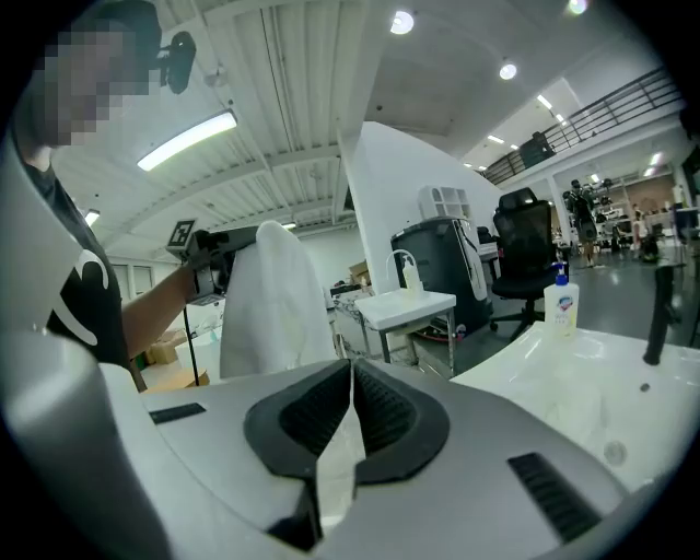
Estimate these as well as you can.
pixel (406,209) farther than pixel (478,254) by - 120 centimetres.
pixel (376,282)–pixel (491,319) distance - 114 centimetres.
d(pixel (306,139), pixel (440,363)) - 286 centimetres.
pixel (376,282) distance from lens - 165 centimetres.
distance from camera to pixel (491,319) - 119 centimetres.
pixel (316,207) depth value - 364 centimetres.
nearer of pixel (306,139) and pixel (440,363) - Pixel (440,363).
